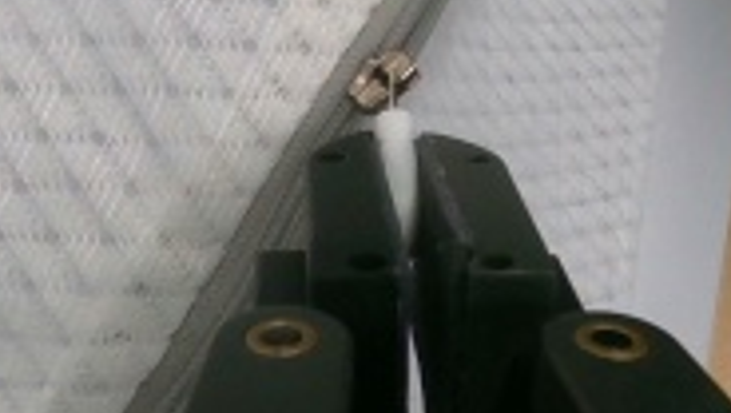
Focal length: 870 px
Query: Using depth, how far is point column 550, row 208 from point column 152, row 240?
Result: 0.086 m
Query: Who's farther from the camera here, point column 641, row 89 or point column 550, row 208?
Result: Point column 641, row 89
Query: Estimate the true distance between point column 77, row 303 and point column 641, row 89.
Result: 0.145 m
Query: Which is the closer of the two, point column 633, row 351 or point column 339, row 212?
Result: Point column 633, row 351
Query: What's the camera depth reading for point column 77, row 303?
Result: 0.139 m
Query: i need the depth for point column 180, row 275
Result: 0.148 m
Query: How far does the camera sit from point column 152, row 240?
Result: 0.148 m
